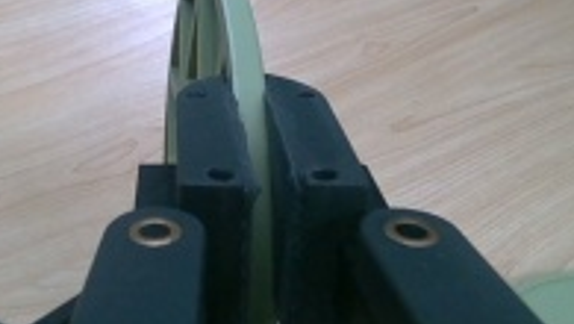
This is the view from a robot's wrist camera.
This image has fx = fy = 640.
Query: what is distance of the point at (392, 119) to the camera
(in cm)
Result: about 37.5 centimeters
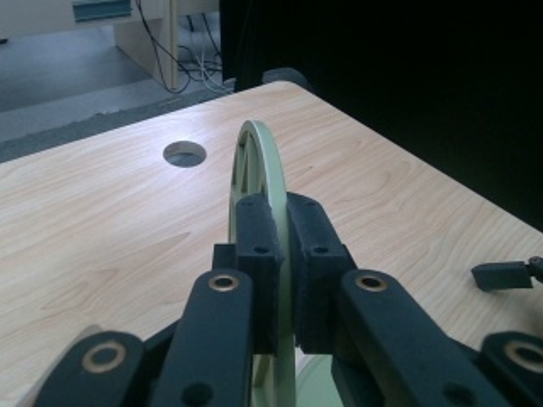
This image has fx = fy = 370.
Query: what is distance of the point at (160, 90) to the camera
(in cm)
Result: about 163.0 centimeters
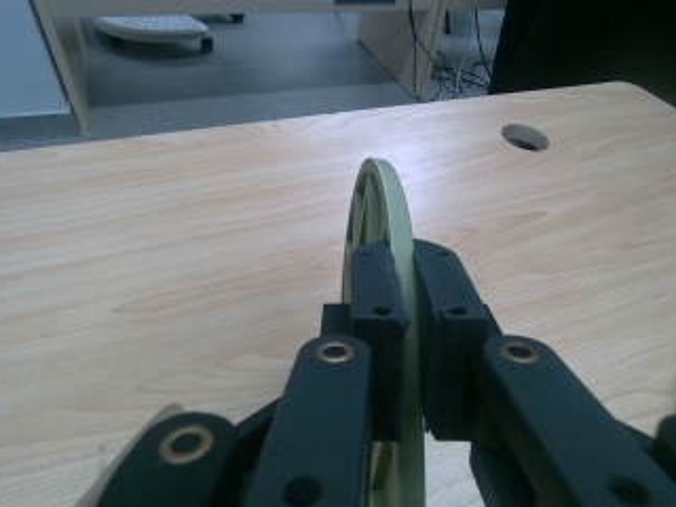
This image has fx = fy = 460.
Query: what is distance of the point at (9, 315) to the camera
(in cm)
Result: about 26.4 centimeters
